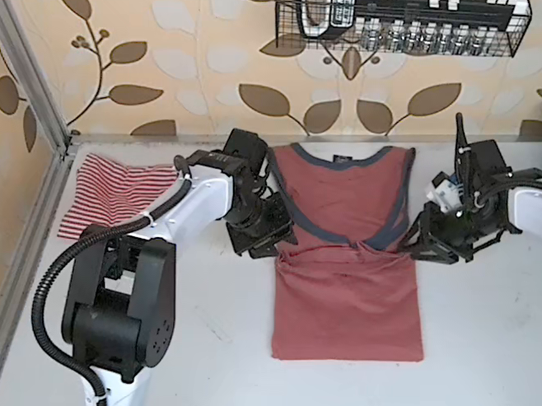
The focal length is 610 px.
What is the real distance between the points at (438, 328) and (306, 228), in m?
0.285
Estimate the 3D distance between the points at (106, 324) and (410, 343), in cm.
50.7
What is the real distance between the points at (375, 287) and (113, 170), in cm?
54.4
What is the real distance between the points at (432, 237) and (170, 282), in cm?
44.7
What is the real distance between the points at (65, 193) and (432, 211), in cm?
69.1
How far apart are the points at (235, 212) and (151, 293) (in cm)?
28.9
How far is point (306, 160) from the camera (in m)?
1.189
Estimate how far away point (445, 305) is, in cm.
98.8
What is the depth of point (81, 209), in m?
1.076
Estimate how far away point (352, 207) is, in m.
1.115
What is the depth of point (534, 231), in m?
0.727
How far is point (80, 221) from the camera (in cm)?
106.2
